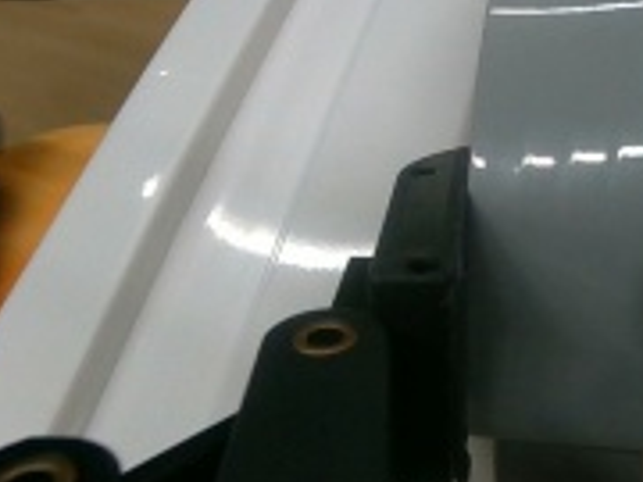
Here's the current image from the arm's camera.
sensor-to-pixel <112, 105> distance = 39.0 centimetres
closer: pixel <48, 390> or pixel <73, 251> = pixel <48, 390>
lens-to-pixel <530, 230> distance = 9.3 centimetres
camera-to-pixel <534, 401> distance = 9.6 centimetres
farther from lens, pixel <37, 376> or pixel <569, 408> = pixel <37, 376>
